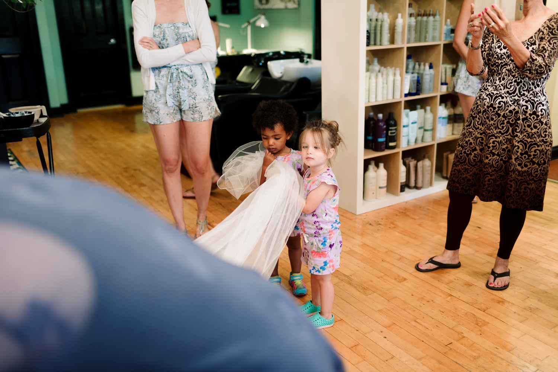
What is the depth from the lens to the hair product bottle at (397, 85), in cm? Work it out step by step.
Edge pixels: (398, 67), (396, 98)
Physical span across the line of sight: about 20.3 cm
Span in pixels = sqrt((398 - 396)^2 + (98 - 67)^2) = 31 px
Focal length: about 460 px
Distance = focal length * physical span / span in pixels = 460 * 20.3 / 31 = 301.2 cm
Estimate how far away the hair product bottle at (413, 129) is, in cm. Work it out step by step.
Edge pixels: (413, 110), (413, 145)
Physical span across the line of sight: about 24.2 cm
Span in pixels = 145 - 110 = 35 px
Distance = focal length * physical span / span in pixels = 460 * 24.2 / 35 = 318.1 cm
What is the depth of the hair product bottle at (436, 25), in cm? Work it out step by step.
Edge pixels: (437, 9), (435, 41)
Physical span across the line of sight: about 21.7 cm
Span in pixels = sqrt((437 - 435)^2 + (41 - 9)^2) = 32 px
Distance = focal length * physical span / span in pixels = 460 * 21.7 / 32 = 311.9 cm
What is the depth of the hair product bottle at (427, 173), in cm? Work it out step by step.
Edge pixels: (426, 154), (426, 188)
Physical span across the line of sight: about 24.7 cm
Span in pixels = 188 - 154 = 34 px
Distance = focal length * physical span / span in pixels = 460 * 24.7 / 34 = 334.2 cm
